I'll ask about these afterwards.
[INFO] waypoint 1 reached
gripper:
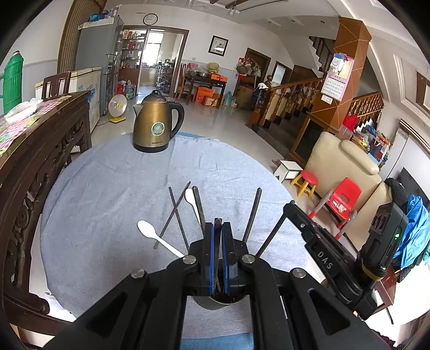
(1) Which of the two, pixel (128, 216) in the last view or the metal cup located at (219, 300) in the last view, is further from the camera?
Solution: Pixel (128, 216) in the last view is further away.
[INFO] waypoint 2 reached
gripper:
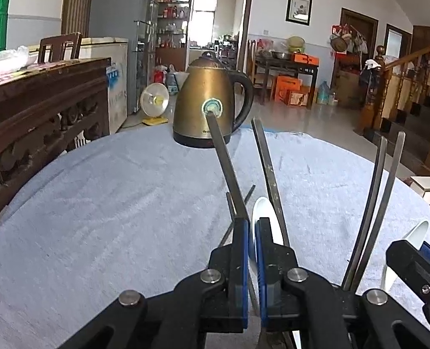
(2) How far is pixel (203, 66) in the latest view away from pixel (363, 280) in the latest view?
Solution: I'd say 55.5 cm.
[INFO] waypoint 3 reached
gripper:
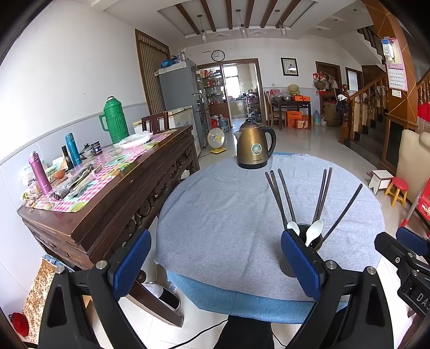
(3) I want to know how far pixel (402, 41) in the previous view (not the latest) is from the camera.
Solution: 405.2 cm, roughly.
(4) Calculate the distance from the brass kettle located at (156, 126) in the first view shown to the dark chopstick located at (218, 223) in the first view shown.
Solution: The distance is about 54.2 cm.
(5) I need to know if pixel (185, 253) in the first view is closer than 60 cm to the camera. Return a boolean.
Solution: true
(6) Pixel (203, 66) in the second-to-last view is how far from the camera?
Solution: Approximately 58.7 cm.
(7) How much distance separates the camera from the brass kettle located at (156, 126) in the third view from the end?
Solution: The depth is 55.5 cm.
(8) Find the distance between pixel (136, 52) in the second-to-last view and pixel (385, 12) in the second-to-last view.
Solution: It's about 500.8 cm.
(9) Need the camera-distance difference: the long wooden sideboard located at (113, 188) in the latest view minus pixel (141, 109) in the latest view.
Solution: About -173.5 cm.
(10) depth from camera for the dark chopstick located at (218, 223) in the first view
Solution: The camera is 12.2 cm from the dark chopstick located at (218, 223) in the first view.
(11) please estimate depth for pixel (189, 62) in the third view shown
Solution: About 247.0 cm.
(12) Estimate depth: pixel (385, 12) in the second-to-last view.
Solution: I'd estimate 371.4 cm.
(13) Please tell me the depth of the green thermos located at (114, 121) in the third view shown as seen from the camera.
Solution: I'd estimate 82.6 cm.
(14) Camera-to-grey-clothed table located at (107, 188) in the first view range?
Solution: Roughly 41.4 cm.
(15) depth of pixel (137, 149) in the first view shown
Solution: Approximately 60.3 cm.
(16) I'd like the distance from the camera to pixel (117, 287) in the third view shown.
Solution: That's 6.1 cm.
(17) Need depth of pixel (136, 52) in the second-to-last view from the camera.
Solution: Estimated at 255.4 cm.
